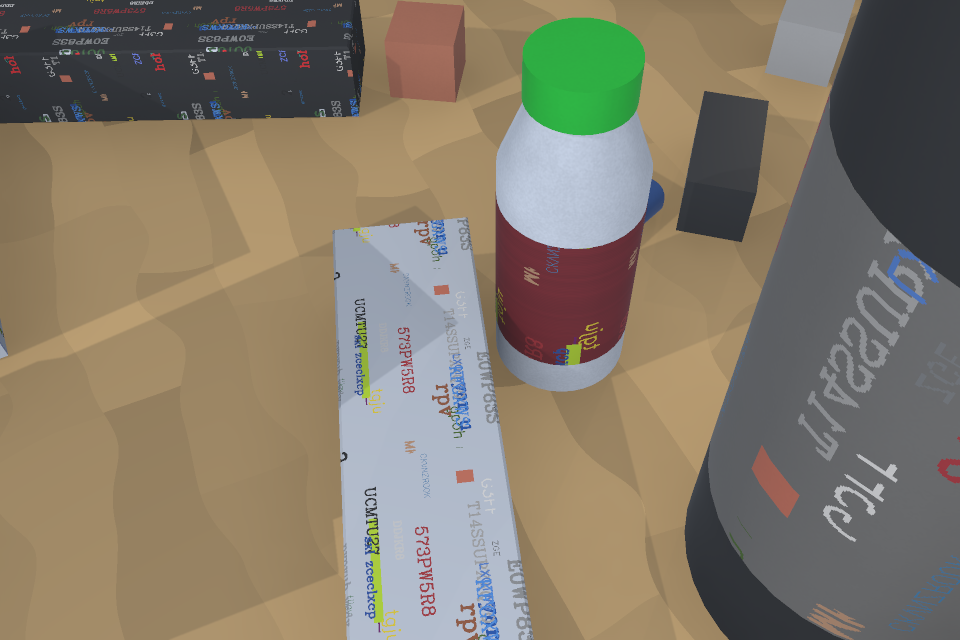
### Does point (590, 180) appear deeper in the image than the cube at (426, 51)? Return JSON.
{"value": false}

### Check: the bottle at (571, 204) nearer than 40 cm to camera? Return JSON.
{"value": true}

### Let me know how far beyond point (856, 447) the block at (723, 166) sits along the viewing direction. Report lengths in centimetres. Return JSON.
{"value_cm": 16.6}

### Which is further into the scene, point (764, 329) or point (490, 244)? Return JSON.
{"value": "point (490, 244)"}

